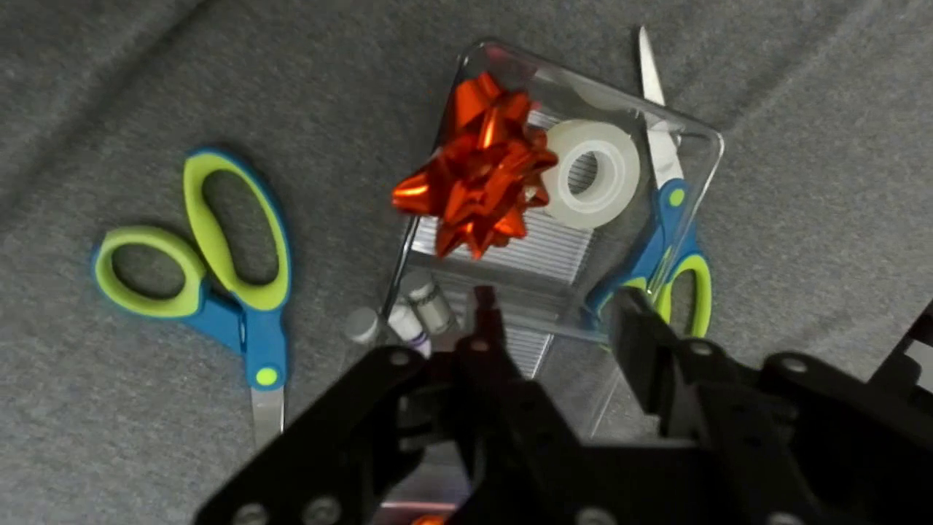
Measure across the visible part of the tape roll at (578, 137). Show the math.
Physical size ~ 5.3 cm
Opposite edges: (584, 228), (597, 122)
Apparent size = sqrt((597 - 584)**2 + (228 - 122)**2) = 107 px
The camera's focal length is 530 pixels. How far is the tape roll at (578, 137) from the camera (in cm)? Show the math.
Distance from the camera = focal length * physical size / apparent size = 530 * 5.3 / 107 = 26.3 cm
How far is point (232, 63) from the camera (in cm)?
22.6
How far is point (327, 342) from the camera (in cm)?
28.6
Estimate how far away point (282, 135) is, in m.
0.242
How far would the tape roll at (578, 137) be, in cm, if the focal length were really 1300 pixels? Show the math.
Distance from the camera = focal length * physical size / apparent size = 1300 * 5.3 / 107 = 64.4 cm
